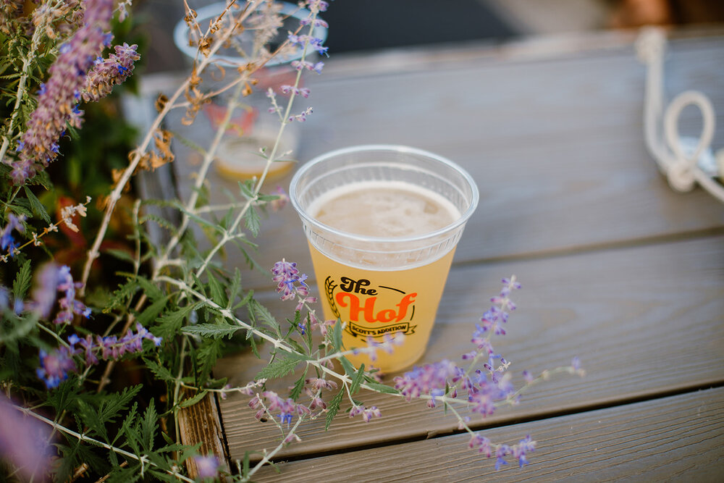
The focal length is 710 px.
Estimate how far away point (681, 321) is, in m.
0.418
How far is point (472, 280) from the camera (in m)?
0.450
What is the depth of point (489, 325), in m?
0.311
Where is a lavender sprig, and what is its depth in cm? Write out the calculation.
Position in the image: (90, 353)
Edges: (35, 370), (160, 338)
Size in the image = √((160 - 35)² + (370 - 338)²) = 129 px
Real size ≈ 5.7 cm
Depth = focal length · real size / size in the image = 710 · 5.7 / 129 = 31.4 cm
